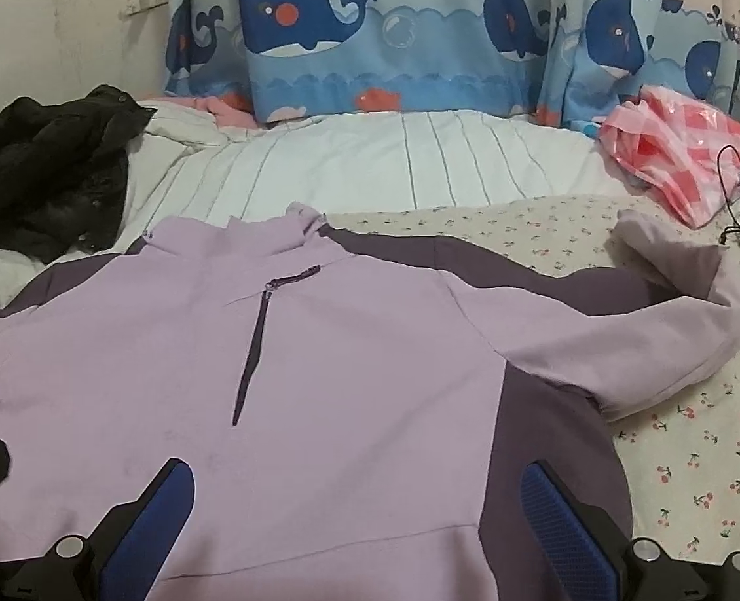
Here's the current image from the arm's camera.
Compare the depth of pixel (495, 405) and pixel (666, 177). Which is farther?
Pixel (666, 177)

What's nearer the camera in this picture, pixel (509, 152) or pixel (404, 304)?
Pixel (404, 304)

How much farther than pixel (524, 360) is pixel (368, 164) from the camera (centimetres)? Roughly is fine.
36 centimetres

Depth reading at pixel (532, 227) (centimetres)? Roughly is fine.
45 centimetres

How far does pixel (368, 164) sit from pixel (524, 360) (centimetres)? Roughly is fine.
44 centimetres

